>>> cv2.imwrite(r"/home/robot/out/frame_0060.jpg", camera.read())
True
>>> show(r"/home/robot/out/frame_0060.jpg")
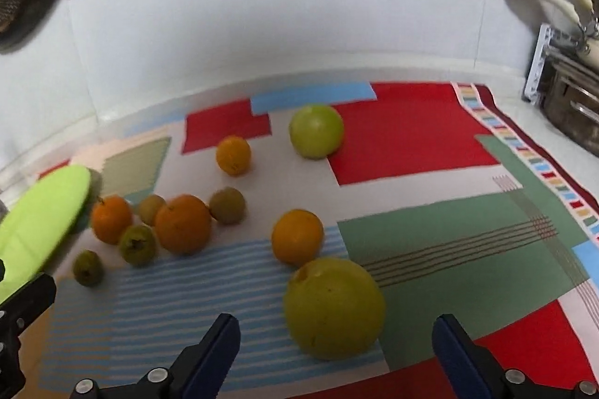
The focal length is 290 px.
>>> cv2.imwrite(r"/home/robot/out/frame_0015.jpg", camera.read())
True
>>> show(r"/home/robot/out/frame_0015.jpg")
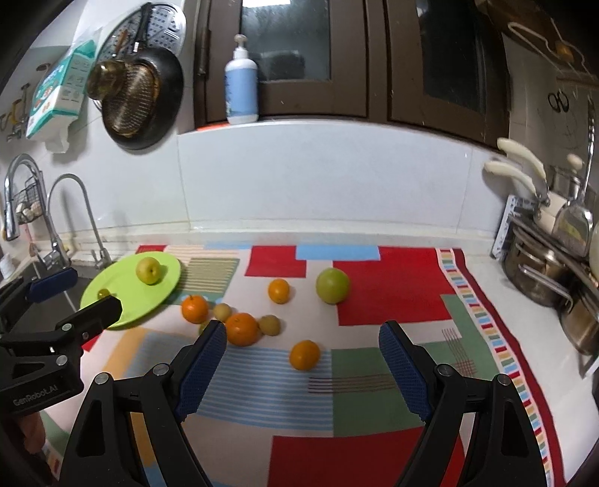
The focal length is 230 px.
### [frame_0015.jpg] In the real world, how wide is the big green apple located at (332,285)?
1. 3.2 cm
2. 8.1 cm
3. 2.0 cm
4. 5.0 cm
4

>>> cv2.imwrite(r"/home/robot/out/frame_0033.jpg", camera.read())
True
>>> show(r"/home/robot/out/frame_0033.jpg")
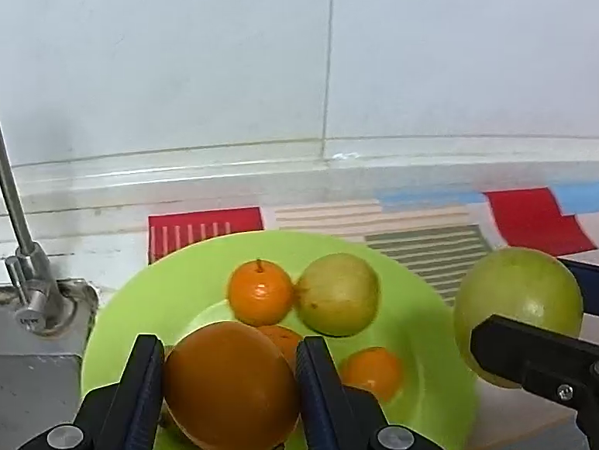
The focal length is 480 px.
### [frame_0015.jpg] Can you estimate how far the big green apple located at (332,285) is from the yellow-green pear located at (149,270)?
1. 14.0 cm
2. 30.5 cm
2

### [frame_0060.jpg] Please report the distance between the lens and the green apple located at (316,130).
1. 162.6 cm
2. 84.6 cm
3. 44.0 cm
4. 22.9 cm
4

